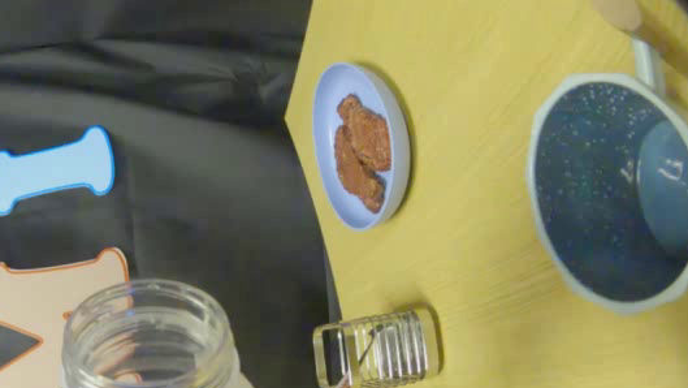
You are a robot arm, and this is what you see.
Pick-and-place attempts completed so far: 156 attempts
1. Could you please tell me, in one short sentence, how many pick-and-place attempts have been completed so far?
So far, 156 attempts have been completed.
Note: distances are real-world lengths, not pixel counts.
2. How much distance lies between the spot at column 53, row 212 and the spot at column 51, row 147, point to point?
That's roughly 18 cm.
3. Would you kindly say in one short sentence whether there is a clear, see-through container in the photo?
Yes, there is a clear container in the photo.
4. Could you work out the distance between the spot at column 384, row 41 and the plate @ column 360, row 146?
Straight line: 14 cm.
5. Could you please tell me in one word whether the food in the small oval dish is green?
Brown
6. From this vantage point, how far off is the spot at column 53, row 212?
Around 66 cm.
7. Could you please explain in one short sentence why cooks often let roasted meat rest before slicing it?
Resting helps the meat keep more of its juices when it is sliced.
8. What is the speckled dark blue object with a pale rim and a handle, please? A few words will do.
A speckled blue pan
